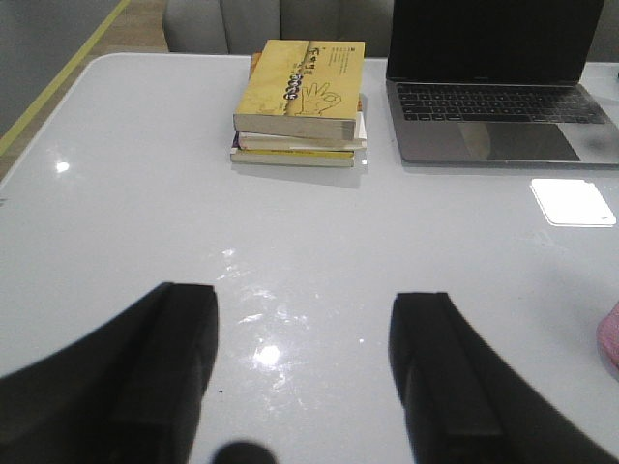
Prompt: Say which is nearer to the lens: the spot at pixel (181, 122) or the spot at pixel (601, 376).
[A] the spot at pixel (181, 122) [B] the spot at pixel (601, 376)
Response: B

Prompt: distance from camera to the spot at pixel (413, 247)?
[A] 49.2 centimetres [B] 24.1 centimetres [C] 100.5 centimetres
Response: A

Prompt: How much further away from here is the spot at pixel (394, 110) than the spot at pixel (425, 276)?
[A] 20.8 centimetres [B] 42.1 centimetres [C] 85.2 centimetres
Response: A

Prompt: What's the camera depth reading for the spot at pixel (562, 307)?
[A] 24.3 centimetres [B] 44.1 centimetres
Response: B

